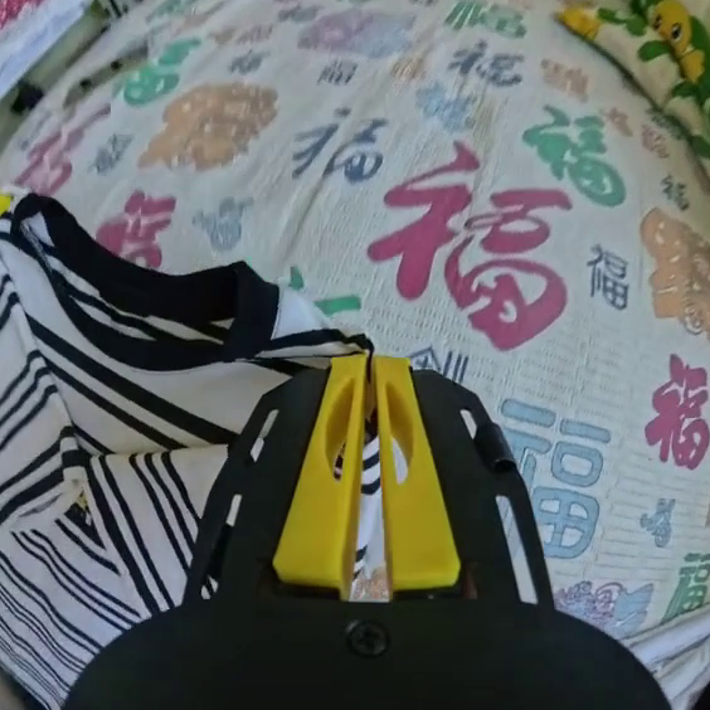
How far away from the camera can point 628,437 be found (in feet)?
0.92

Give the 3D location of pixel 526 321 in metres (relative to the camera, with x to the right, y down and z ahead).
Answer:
(0.160, -0.032, 0.305)

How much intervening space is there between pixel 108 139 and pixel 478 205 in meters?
0.51

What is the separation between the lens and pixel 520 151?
344 millimetres

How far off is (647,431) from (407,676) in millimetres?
383

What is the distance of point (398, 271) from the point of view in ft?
1.04

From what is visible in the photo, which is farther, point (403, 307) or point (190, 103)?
point (190, 103)

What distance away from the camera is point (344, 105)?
36.2 cm

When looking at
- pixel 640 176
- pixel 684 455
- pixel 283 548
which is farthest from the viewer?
pixel 640 176

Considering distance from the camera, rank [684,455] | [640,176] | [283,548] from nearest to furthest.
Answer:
[283,548] < [684,455] < [640,176]

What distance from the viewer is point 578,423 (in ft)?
0.94

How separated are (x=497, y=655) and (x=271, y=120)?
477mm

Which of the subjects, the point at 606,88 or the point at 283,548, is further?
the point at 606,88

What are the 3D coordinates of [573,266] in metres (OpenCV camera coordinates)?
(0.225, -0.094, 0.316)

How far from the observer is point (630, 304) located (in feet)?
1.01

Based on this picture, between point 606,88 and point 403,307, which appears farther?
point 606,88

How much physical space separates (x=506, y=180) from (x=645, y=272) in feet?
0.64

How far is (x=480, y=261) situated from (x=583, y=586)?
13.36 inches

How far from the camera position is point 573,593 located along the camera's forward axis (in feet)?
0.83

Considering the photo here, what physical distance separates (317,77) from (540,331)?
0.41 meters

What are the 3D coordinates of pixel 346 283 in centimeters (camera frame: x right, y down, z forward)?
(-0.8, -6.5, 31.6)

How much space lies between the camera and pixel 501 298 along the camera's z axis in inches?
12.20

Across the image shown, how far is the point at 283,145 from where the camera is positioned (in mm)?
354
